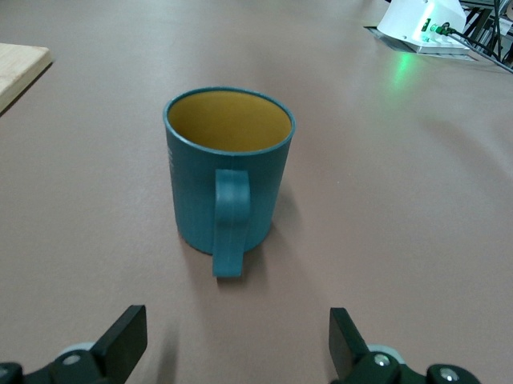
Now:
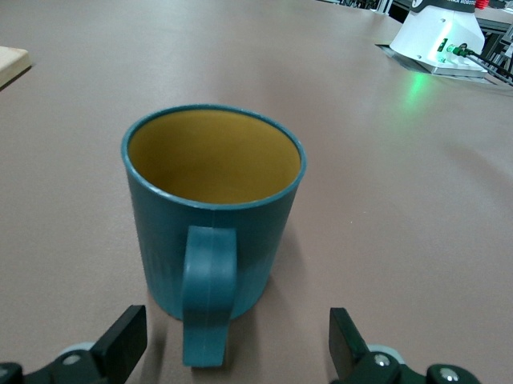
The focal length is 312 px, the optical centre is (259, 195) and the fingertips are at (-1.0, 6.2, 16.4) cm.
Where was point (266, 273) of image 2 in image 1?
[269, 214]
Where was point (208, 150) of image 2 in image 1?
[220, 122]
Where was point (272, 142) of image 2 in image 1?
[270, 114]
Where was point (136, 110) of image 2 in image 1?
[149, 97]
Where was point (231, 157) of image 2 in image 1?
[238, 127]
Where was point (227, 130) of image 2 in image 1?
[235, 105]
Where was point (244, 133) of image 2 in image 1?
[248, 108]
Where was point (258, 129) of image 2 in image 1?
[259, 104]
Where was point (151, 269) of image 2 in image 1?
[184, 211]
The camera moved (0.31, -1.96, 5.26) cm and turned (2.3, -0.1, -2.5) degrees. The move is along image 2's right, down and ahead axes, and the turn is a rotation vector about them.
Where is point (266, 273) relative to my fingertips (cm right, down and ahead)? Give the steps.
Same point in image 1: (269, 214)
Lens distortion: small
Without the rotation = (269, 214) rotated by (-2.3, 0.1, 2.5) degrees = (268, 227)
Parallax in y = 227 - 273 = -46 px
Pixels from centre = 227 - 195 = 32 px
Depth = (focal length * move down - pixels from centre * move ahead) / parallax = (312 * (-1.96) - 32 * 5.26) / (-46) = (-611.52 - 168.32) / (-46) = -779.84 / (-46) = 17.0 cm
Right of the camera = (x - centre x) * depth / focal length = (266 - 259) * 17.0 / 312 = 0.4 cm
Down from the camera = (y - centre y) * depth / focal length = (273 - 195) * 17.0 / 312 = 4.2 cm
Offset = (right, down, depth) - fingertips = (0.4, 4.2, 17.0) - (-1.0, 6.2, 16.4) = (1.4, -2.0, 0.6) cm
Between the fingers? no
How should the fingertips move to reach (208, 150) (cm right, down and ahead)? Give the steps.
Same point in image 1: (220, 122)
Lens distortion: small
Without the rotation = (220, 122) rotated by (-2.3, 0.1, 2.5) degrees = (224, 134)
Parallax in x = 224 - 208 = 16 px
Pixels from centre = 224 - 259 = -35 px
Depth = (focal length * move right - pixels from centre * move ahead) / parallax = (312 * 0.31 - (-35) * 5.26) / 16 = (96.72 - (-184.1)) / 16 = 280.82 / 16 = 17.6 cm
Right of the camera = (x - centre x) * depth / focal length = (208 - 259) * 17.6 / 312 = -2.9 cm
Down from the camera = (y - centre y) * depth / focal length = (150 - 195) * 17.6 / 312 = -2.5 cm
Offset = (right, down, depth) - fingertips = (-2.9, -2.5, 17.6) - (-1.0, 6.2, 16.4) = (-1.9, -8.7, 1.2) cm
Between the fingers? no
